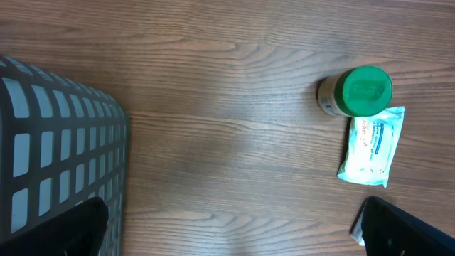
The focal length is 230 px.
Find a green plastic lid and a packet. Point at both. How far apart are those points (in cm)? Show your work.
Green plastic lid: pixel (364, 88), depth ≈ 29.2 cm
Packet: pixel (375, 131), depth ≈ 35.3 cm
Difference across the image ≈ 7.6 cm
Depth difference = 35.3 − 29.2 = 6.1 cm
Straight-line distance = √(difference across the image² + depth difference²) = √(7.6² + 6.1²) = 9.7 cm
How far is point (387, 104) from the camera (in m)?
0.293
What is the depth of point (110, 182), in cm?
29.6
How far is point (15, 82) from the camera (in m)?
0.143
